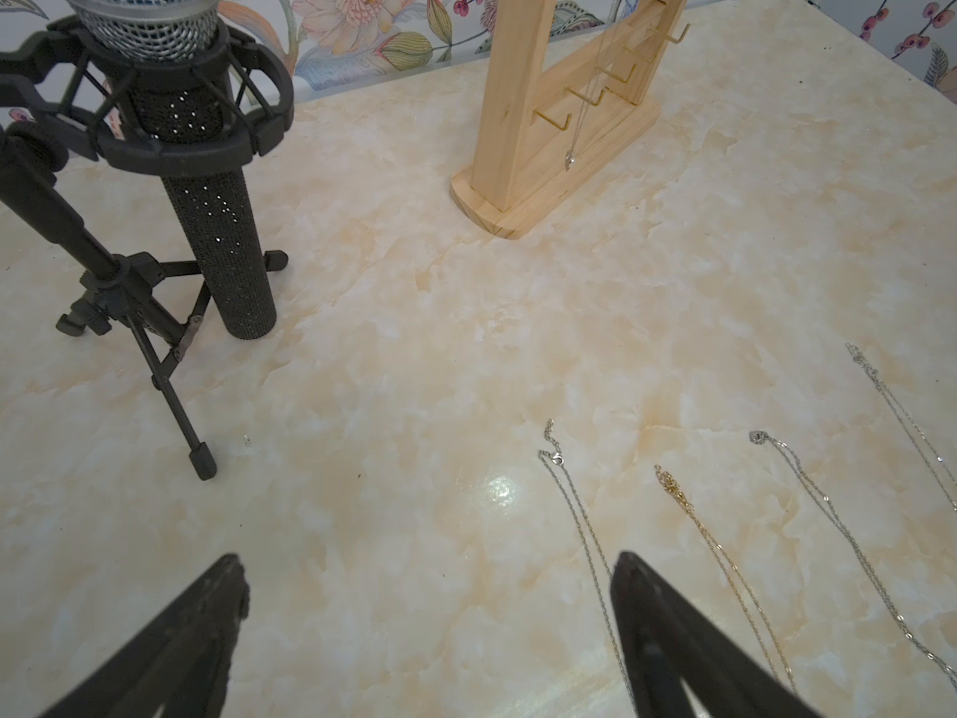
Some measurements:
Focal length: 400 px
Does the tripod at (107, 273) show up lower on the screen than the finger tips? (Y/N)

N

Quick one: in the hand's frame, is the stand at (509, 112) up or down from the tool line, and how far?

3.9 in up

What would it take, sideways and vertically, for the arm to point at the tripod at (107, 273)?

7.0 in left, then 0.9 in up

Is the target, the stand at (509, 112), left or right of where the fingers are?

right

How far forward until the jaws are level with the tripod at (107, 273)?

6.0 in

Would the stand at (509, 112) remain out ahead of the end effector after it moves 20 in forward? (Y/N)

N

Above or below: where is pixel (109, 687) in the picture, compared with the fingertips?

below

